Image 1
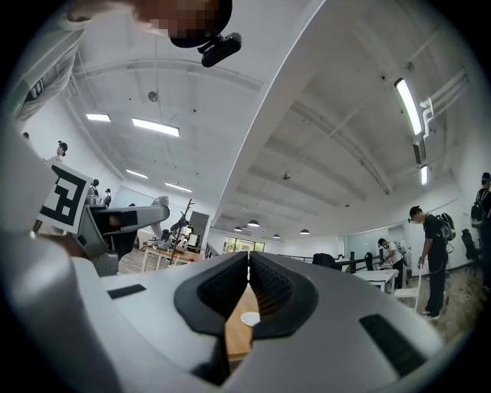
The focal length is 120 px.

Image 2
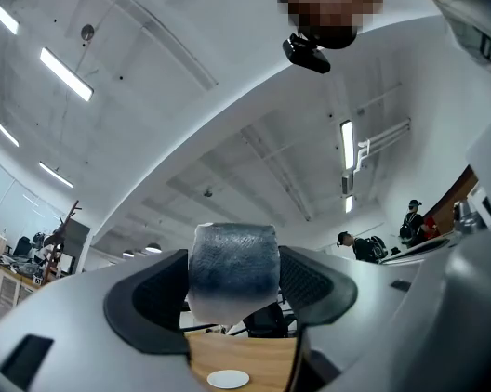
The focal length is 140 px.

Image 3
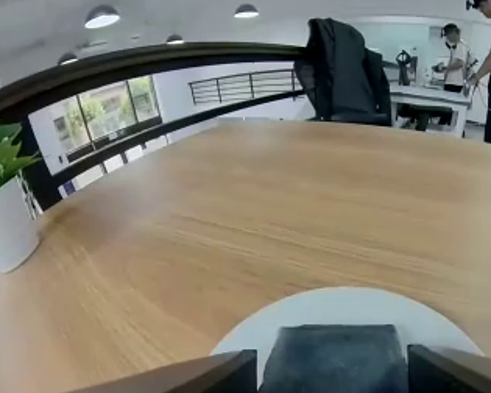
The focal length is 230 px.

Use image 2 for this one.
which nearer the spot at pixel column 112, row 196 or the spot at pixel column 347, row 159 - The spot at pixel column 347, row 159.
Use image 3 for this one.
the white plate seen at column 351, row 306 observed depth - 0.12 m.
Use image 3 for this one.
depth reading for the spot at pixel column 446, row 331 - 0.08 m.
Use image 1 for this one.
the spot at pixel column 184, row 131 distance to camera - 2.89 m.
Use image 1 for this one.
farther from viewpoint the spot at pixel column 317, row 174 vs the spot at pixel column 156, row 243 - The spot at pixel column 317, row 174.
